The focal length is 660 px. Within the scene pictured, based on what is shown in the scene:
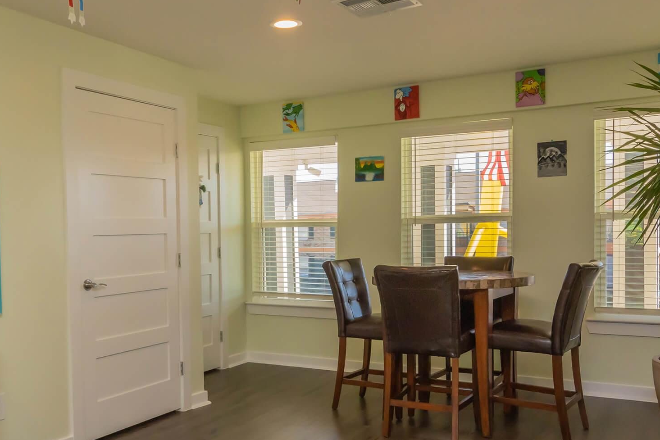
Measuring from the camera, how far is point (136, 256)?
397cm

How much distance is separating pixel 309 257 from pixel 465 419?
216cm

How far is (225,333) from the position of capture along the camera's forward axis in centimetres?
567

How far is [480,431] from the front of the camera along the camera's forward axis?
387 centimetres

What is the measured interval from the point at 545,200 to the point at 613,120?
69cm

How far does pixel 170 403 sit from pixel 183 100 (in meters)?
2.03

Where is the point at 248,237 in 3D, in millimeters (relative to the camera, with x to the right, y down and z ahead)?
(-755, 163, 6016)

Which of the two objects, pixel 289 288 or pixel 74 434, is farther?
pixel 289 288

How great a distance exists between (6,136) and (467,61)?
9.85 feet

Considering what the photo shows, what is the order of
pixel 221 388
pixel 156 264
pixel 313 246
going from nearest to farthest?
pixel 156 264 < pixel 221 388 < pixel 313 246

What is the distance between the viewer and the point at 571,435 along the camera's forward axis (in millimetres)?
3777

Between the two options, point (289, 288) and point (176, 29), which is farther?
point (289, 288)

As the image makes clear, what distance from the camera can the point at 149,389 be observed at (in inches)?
158

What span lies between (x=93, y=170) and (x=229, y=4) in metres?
1.23

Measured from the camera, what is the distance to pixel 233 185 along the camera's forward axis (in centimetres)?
588

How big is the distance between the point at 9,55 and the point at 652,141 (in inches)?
131

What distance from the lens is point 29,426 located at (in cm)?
321

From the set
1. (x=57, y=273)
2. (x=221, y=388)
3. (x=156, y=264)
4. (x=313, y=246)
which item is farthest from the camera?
(x=313, y=246)

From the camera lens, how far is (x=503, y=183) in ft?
16.5

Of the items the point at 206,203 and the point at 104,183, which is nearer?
the point at 104,183

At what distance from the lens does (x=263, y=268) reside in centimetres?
601

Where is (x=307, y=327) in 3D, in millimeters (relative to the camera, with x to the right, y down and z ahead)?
(-204, 944, 5725)

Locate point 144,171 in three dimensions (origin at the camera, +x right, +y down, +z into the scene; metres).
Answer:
(-1.17, -0.31, 4.06)
